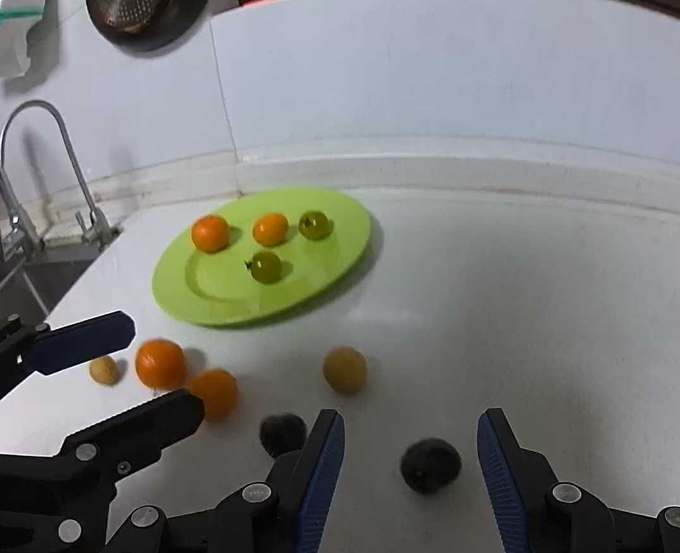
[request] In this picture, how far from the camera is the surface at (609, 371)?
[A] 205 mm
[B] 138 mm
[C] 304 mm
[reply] [A] 205 mm
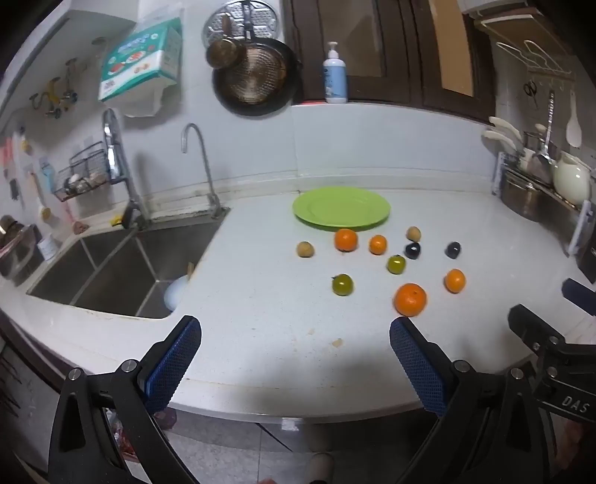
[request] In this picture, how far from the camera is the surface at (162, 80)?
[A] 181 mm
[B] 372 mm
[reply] [B] 372 mm
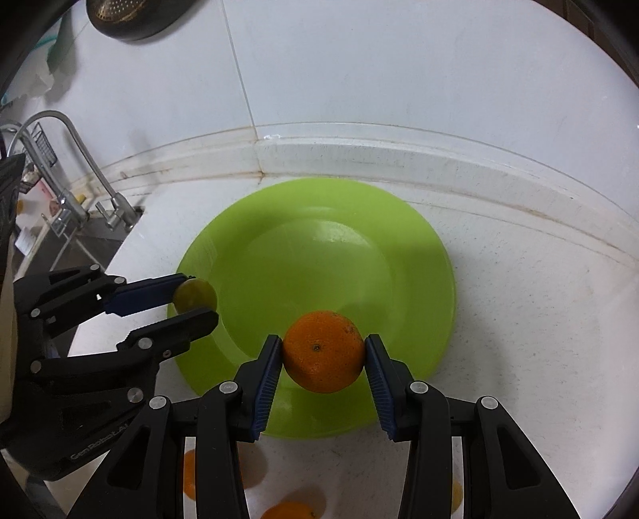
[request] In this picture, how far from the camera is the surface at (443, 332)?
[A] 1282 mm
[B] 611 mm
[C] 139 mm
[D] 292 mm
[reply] [C] 139 mm
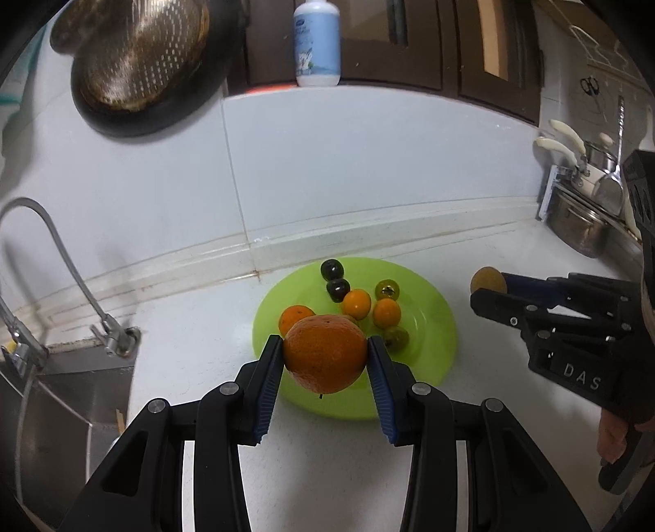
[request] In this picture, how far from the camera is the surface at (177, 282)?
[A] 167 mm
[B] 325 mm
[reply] [B] 325 mm
